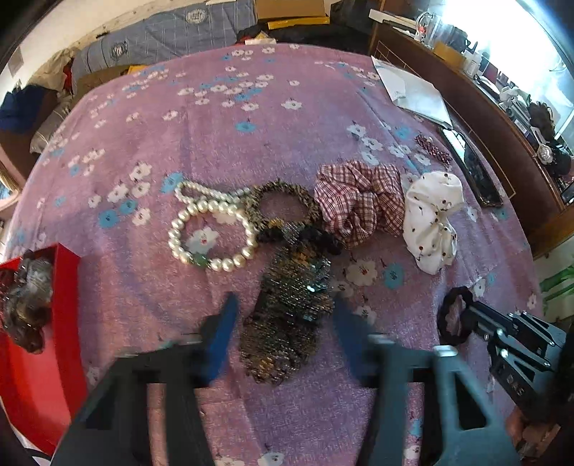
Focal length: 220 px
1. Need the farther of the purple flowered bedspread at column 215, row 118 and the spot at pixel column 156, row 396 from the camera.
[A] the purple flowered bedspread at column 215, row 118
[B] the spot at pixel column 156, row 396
A
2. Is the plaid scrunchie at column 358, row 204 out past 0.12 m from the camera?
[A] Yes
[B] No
A
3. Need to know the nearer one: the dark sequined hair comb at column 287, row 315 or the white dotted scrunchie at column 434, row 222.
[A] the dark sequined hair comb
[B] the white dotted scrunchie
A
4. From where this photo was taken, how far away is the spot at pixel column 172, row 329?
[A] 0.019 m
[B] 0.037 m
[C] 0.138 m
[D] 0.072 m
C
